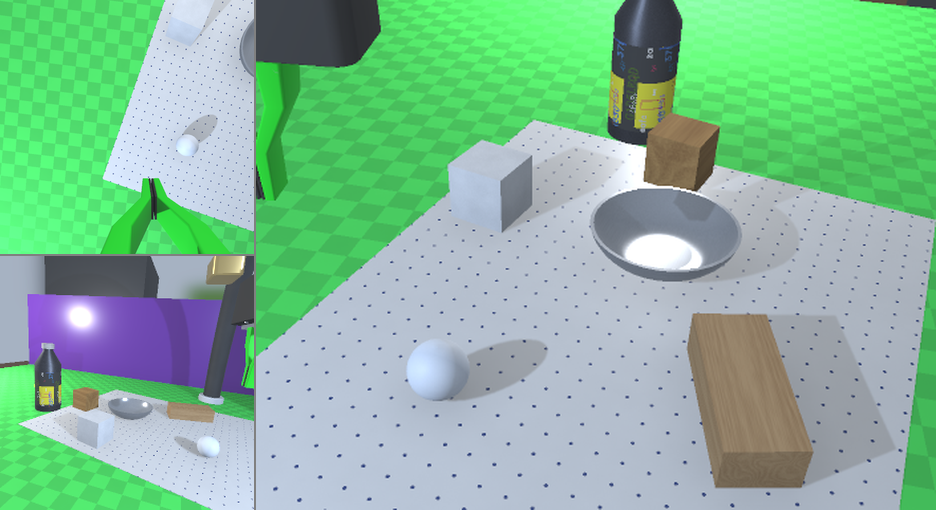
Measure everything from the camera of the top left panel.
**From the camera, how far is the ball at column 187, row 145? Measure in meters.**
roughly 0.235 meters

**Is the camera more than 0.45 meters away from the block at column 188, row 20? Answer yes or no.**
no

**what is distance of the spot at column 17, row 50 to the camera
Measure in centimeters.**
roughly 29.5 centimeters

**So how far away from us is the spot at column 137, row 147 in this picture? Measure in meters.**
roughly 0.283 meters

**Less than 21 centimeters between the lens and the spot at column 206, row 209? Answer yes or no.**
no

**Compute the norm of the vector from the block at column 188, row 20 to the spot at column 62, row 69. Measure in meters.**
roughly 0.237 meters

